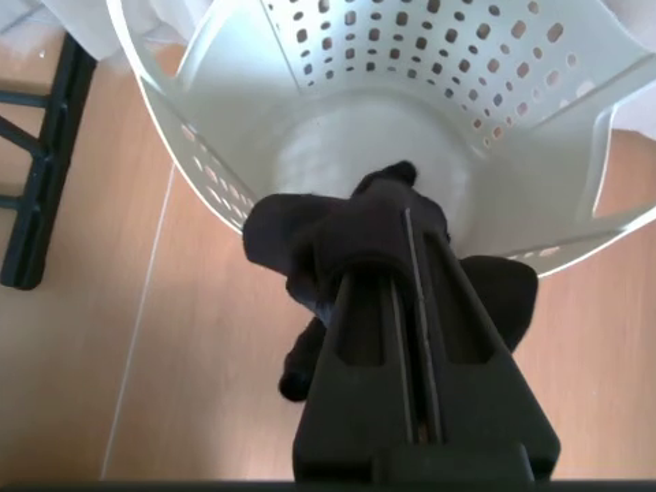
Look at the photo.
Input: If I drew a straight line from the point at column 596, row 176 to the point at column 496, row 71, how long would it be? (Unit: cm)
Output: ~21.5 centimetres
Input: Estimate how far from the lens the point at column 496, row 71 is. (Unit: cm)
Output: That's 54.8 centimetres.
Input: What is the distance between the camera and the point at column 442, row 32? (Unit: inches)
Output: It's roughly 21.8 inches from the lens.
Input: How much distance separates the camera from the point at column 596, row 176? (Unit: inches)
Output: Estimated at 16.0 inches.
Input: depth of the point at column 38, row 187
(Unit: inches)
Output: It's about 27.3 inches away.
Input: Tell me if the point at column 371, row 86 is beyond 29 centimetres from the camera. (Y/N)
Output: Y
